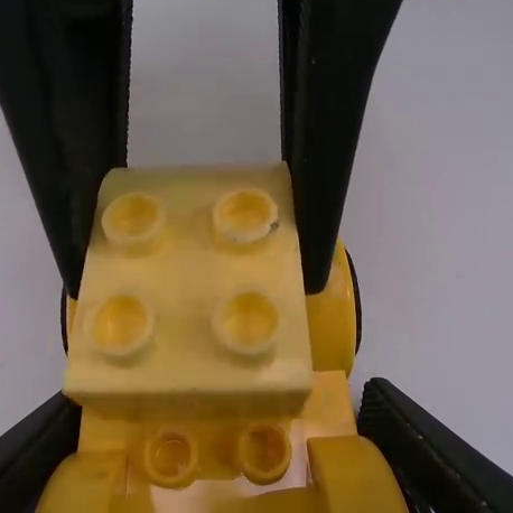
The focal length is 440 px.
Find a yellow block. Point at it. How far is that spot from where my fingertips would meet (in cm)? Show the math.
Where the fingertips would meet: at (225, 407), depth ≈ 9.5 cm
Yellow block: at (189, 328), depth ≈ 6.6 cm
Ahead = object depth - fingertip depth = 6.6 - 9.5 = -2.9 cm
Right of the fingertips ≈ -0.6 cm
Down from the fingertips ≈ -2.2 cm
Distance = √(ahead² + right² + down²) = √((-2.9)² + (-0.6)² + (-2.2)²) = 3.7 cm
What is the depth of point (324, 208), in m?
0.070
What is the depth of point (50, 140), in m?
0.064
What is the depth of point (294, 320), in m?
0.065
